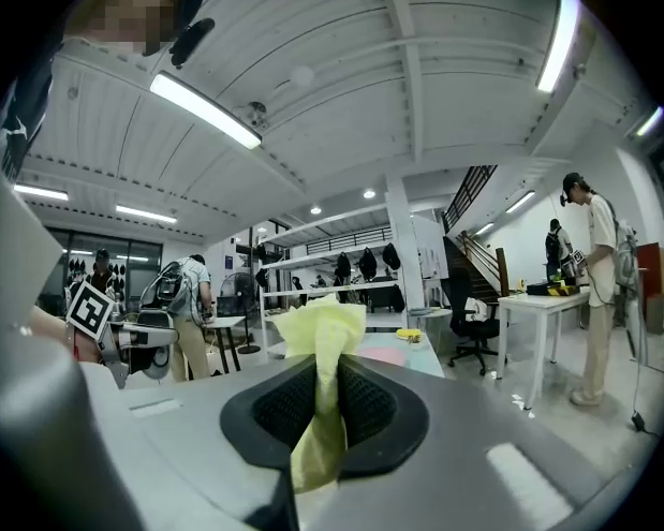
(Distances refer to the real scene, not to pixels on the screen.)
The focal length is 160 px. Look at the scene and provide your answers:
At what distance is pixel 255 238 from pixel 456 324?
6616 millimetres

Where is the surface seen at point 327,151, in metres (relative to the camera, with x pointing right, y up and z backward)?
(-0.055, 1.623, -2.049)

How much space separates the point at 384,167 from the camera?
88.36 inches

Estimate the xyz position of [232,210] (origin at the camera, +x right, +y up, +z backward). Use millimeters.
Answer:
(-2172, 1216, -3119)

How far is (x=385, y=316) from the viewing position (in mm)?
1825

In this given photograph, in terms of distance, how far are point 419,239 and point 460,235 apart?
2.56 meters

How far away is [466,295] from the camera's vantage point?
1.60m

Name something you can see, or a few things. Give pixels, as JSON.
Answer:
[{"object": "cloth", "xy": [321, 327]}]

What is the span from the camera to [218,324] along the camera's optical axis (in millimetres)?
1295

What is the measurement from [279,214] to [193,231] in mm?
2718

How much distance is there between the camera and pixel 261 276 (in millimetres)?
2269

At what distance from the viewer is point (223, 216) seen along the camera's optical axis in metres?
3.21

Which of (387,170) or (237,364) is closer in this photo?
(237,364)

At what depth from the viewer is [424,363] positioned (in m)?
0.55

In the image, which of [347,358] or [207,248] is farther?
[207,248]

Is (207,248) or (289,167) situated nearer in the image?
(289,167)

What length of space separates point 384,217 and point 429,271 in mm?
2795

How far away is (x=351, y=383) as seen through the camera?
8.0cm
